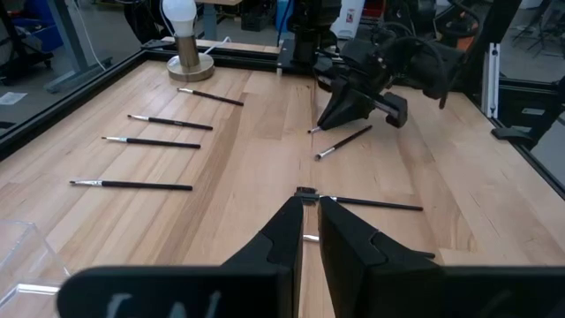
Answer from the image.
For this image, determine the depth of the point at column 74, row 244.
272 mm.

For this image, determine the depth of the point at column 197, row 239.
286 mm.

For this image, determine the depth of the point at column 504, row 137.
480 mm.

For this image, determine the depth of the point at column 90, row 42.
2573 mm.

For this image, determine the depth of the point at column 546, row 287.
34 mm.

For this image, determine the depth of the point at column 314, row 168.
388 mm.

